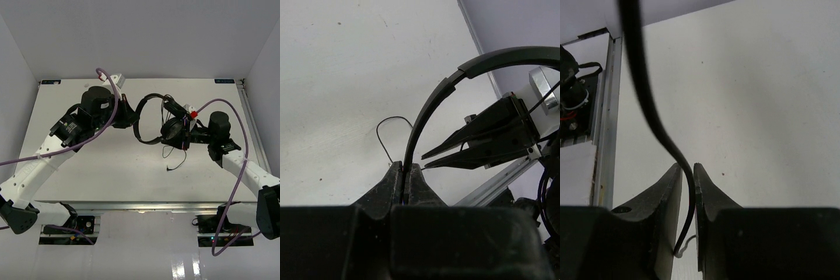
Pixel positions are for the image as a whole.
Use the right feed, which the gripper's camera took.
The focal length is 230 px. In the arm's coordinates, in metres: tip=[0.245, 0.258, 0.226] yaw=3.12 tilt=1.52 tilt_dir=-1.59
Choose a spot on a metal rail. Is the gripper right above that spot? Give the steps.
Metal rail: at (606, 117)
Going straight down, the gripper lands at: (716, 243)
Gap right in the image ~ -0.235 m
Gap up in the image ~ 0.276 m
Image right, in the arm's axes = (cos(yaw), sin(yaw)) = (cos(3.12), sin(3.12)) = (-1.000, 0.022)
Image up, in the arm's axes = (-sin(yaw), cos(yaw)) = (-0.022, -1.000)
Move = gap right * image right + gap up * image up = -0.235 * (-1.000, 0.022) + 0.276 * (-0.022, -1.000) = (0.229, -0.281) m
Goal = tip + move = (0.245, 0.258) + (0.229, -0.281) = (0.474, -0.023) m
Distance to move = sqrt(0.229**2 + (-0.281)**2) = 0.362 m
Lined up (within 0.02 m)? 0.362 >= 0.02, so no
